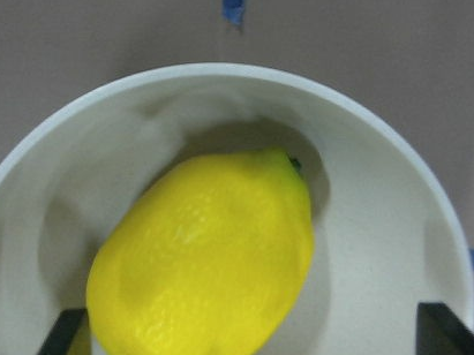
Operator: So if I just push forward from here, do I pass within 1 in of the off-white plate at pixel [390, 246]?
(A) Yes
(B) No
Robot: (B)
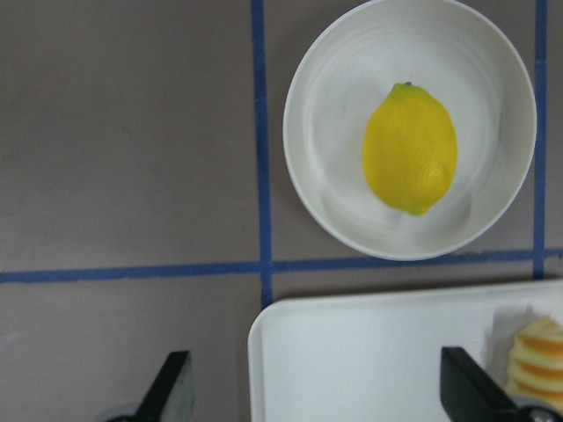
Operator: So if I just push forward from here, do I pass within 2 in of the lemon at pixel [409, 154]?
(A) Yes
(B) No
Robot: (B)
